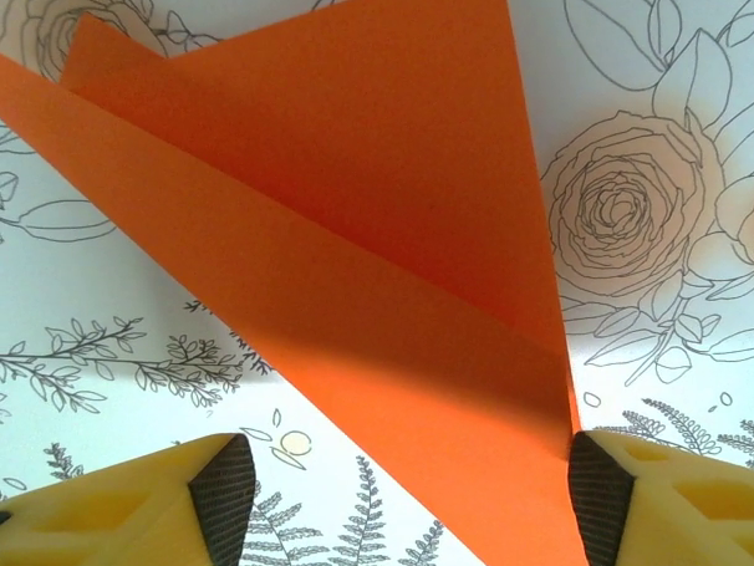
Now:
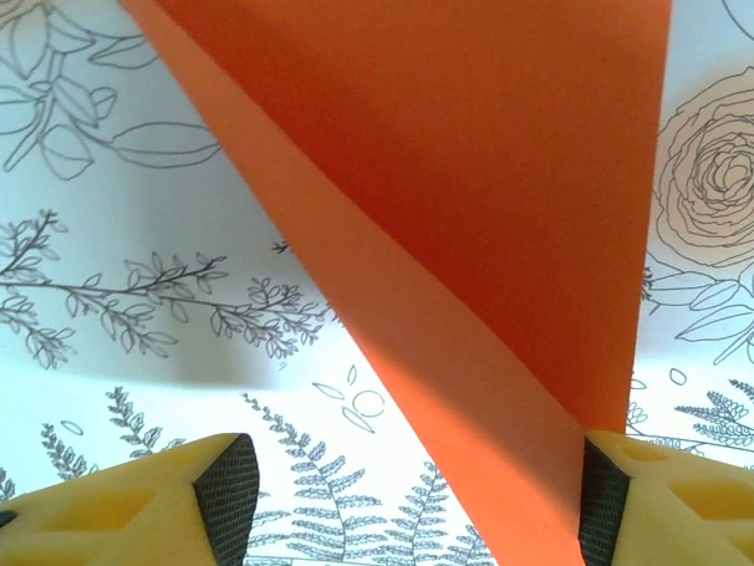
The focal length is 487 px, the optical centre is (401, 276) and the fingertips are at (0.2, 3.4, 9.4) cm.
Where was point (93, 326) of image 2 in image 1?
[24, 389]
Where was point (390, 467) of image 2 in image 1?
[326, 499]
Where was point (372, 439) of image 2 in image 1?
[304, 475]
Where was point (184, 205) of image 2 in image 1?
[95, 274]
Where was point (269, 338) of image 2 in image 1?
[193, 390]
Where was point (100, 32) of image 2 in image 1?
out of view
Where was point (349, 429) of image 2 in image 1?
[280, 468]
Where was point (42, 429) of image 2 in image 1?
out of view
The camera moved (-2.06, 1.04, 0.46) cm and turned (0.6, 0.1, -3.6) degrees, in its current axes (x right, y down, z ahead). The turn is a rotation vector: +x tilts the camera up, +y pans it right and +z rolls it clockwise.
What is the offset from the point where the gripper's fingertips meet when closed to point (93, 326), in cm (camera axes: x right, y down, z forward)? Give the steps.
Match in image 1: (24, 389)
Lens distortion: small
Without the rotation = (24, 389) rotated by (-0.6, -0.1, 3.6) degrees = (15, 371)
Disparity in x = 15 - 93 = -78 px
Pixels from centre = 15 - 401 = -386 px
Depth = (focal length * move right - pixels from centre * move ahead) / disparity = (487 * (-2.06) - (-386) * 0.46) / (-78) = (-1003.22 - (-177.56)) / (-78) = -825.66 / (-78) = 10.6 cm
Right of the camera = (x - centre x) * depth / focal length = (93 - 401) * 10.6 / 487 = -6.7 cm
Down from the camera = (y - centre y) * depth / focal length = (326 - 276) * 10.6 / 487 = 1.1 cm
From the fingertips = (right, down, depth) - fingertips = (-6.7, 1.1, 10.6) - (0.2, 3.4, 9.4) = (-6.9, -2.3, 1.2) cm
Would the fingertips close on that exact spot? no
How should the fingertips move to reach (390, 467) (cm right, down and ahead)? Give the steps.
Match in image 1: (326, 499)
Lens distortion: small
Without the rotation = (326, 499) rotated by (-0.6, -0.1, 3.6) degrees = (311, 500)
Disparity in x = 311 - 390 = -79 px
Pixels from centre = 311 - 401 = -90 px
Depth = (focal length * move right - pixels from centre * move ahead) / disparity = (487 * (-2.06) - (-90) * 0.46) / (-79) = (-1003.22 - (-41.4)) / (-79) = -961.82 / (-79) = 12.2 cm
Right of the camera = (x - centre x) * depth / focal length = (390 - 401) * 12.2 / 487 = -0.3 cm
Down from the camera = (y - centre y) * depth / focal length = (467 - 276) * 12.2 / 487 = 4.8 cm
From the fingertips = (right, down, depth) - fingertips = (-0.3, 4.8, 12.2) - (0.2, 3.4, 9.4) = (-0.5, 1.4, 2.8) cm
Would the fingertips close on that exact spot? no
